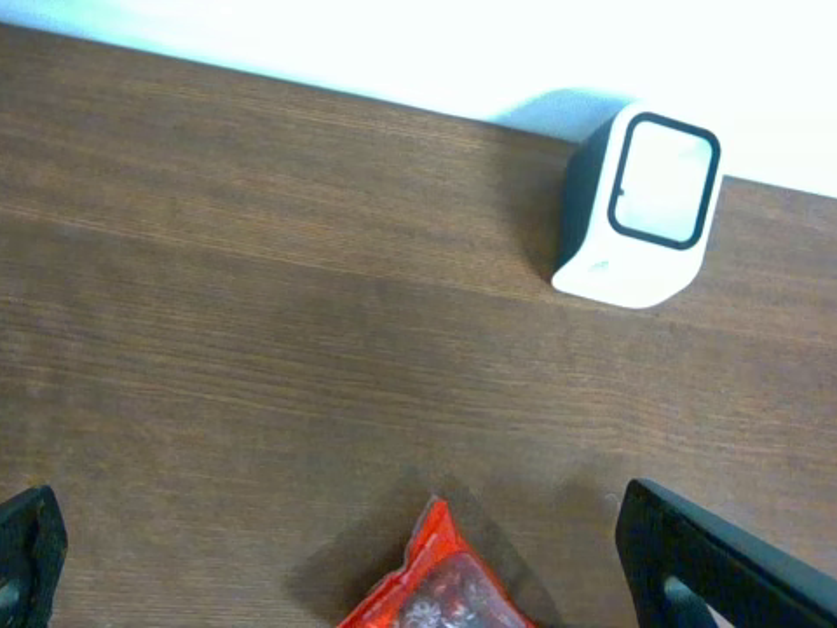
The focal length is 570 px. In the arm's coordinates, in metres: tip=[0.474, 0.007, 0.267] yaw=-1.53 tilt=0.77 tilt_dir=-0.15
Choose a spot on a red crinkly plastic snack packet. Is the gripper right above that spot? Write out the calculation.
Red crinkly plastic snack packet: pixel (442, 593)
Spot straight below the gripper: (260, 497)
Offset right in the image ≈ 0.107 m
Offset up in the image ≈ -0.052 m
Image right, in the arm's axes = (cos(yaw), sin(yaw)) = (cos(-1.53), sin(-1.53)) = (0.041, -0.999)
Image up, in the arm's axes = (-sin(yaw), cos(yaw)) = (0.999, 0.041)
Move = offset right × image right + offset up × image up = 0.107 × (0.041, -0.999) + (-0.052) × (0.999, 0.041) = (-0.048, -0.109) m
Target = tip + move = (0.474, 0.007) + (-0.048, -0.109) = (0.426, -0.102) m
Distance to move = √((-0.048)² + (-0.109)²) = 0.119 m
Lined up (within 0.02 m)? 0.119 ≥ 0.02, so no
